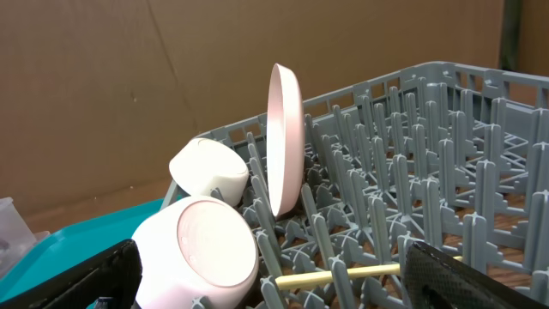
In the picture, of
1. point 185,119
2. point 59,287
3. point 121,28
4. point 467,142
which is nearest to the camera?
point 59,287

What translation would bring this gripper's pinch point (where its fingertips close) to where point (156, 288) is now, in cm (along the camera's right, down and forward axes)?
(-8.7, 6.8, 11.5)

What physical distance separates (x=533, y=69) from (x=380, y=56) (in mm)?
313

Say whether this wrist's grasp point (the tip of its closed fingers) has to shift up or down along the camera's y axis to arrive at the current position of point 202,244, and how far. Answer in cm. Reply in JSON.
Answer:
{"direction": "down", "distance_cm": 4.1}

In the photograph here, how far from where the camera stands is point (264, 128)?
0.532m

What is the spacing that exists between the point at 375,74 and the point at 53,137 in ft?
2.333

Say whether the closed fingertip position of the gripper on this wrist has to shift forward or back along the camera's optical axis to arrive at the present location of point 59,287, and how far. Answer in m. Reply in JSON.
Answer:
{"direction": "back", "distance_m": 0.033}

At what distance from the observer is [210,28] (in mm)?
528

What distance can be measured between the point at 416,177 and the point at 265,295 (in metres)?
0.274

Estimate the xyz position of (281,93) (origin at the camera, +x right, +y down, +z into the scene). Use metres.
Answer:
(0.013, -0.075, 0.353)

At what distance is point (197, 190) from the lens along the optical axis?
0.368 m

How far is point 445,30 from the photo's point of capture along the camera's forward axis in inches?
21.59

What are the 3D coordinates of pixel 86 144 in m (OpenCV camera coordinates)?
(-0.416, -0.019, 0.619)

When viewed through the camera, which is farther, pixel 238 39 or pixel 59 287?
pixel 238 39

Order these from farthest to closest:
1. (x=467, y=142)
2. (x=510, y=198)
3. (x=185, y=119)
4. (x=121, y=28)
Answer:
(x=185, y=119) → (x=121, y=28) → (x=467, y=142) → (x=510, y=198)

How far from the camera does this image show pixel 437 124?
0.427 m

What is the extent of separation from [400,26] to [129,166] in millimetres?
657

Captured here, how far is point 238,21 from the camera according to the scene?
0.525 m

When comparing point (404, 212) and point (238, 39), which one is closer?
point (404, 212)

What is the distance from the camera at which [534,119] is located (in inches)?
13.04

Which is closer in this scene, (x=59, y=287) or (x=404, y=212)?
(x=59, y=287)

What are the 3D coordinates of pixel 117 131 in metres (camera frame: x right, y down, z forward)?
(-0.339, -0.047, 0.609)

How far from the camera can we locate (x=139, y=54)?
0.541 metres

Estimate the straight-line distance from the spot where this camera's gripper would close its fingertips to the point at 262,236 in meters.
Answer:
0.159

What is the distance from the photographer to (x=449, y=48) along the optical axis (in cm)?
56.4

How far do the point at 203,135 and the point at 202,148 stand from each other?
135 mm

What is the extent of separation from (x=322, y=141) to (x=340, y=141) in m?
0.085
